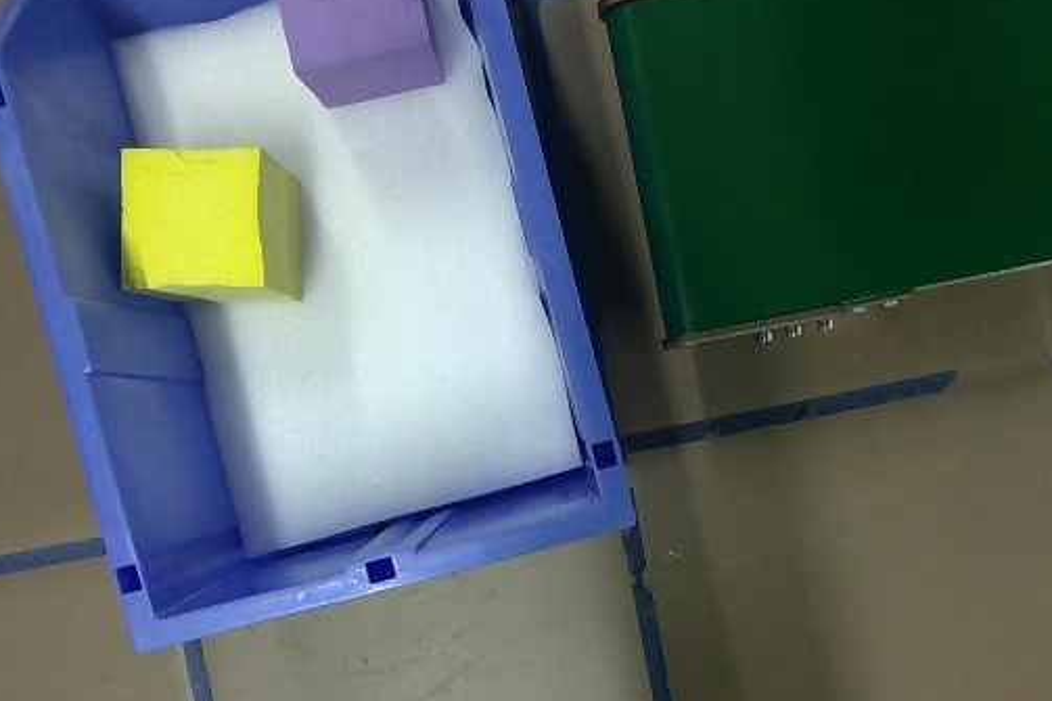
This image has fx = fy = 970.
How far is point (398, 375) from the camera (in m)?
0.47
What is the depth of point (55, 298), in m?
0.37
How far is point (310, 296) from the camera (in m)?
0.47
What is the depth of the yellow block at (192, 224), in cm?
43.1
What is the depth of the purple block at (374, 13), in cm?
40.7
